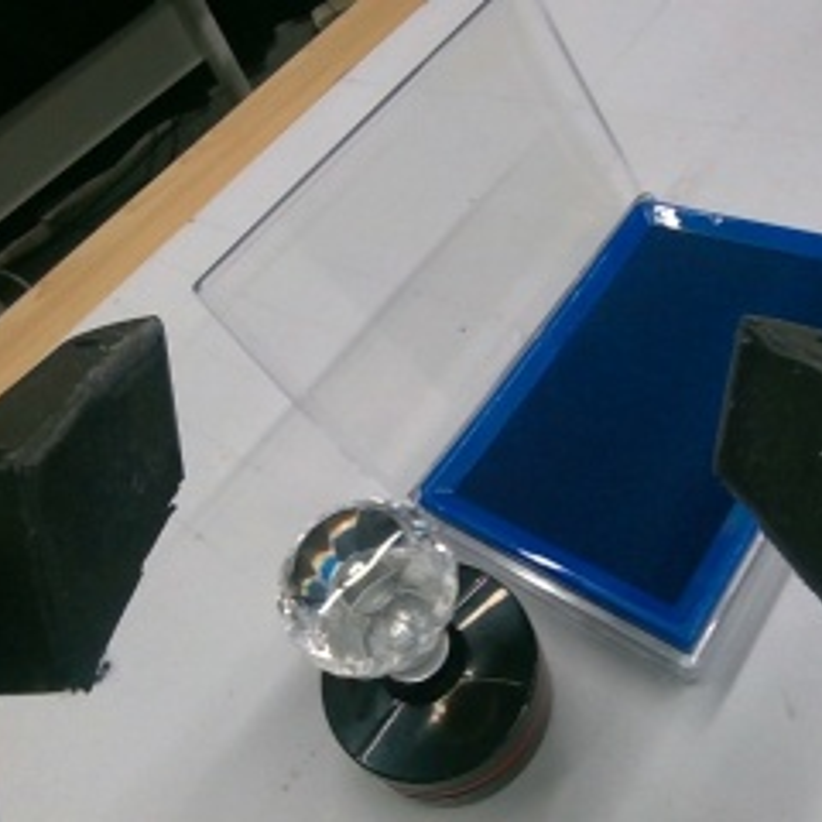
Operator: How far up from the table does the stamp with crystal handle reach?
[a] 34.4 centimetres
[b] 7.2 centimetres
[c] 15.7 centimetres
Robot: b
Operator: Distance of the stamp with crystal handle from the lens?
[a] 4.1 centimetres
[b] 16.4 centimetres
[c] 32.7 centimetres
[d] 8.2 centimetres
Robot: b
